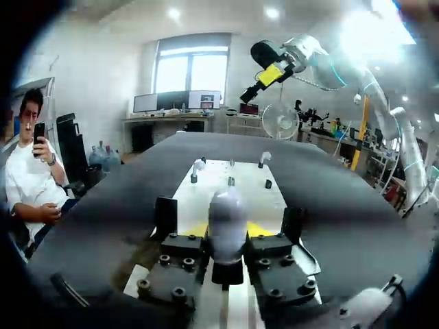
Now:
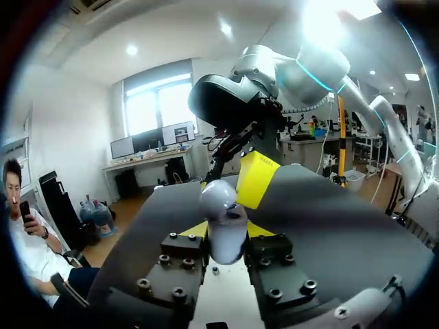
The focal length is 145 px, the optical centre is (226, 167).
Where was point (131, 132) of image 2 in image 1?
[157, 90]
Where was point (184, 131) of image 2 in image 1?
[210, 99]
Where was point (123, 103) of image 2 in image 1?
[155, 62]
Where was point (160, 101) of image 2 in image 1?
[192, 66]
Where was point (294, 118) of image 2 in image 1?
[319, 115]
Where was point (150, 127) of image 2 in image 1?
[178, 89]
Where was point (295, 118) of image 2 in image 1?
[321, 115]
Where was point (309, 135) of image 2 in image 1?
[330, 132]
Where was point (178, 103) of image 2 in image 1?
[210, 72]
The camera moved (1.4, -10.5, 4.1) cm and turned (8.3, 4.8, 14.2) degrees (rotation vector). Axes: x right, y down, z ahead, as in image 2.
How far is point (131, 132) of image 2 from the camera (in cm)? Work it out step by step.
Match in image 1: (157, 90)
Lens distortion: too large to triangulate
Depth ≈ 259.2 cm
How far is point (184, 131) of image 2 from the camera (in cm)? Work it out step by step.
Match in image 1: (210, 99)
Lens distortion: too large to triangulate
Depth ≈ 235.6 cm
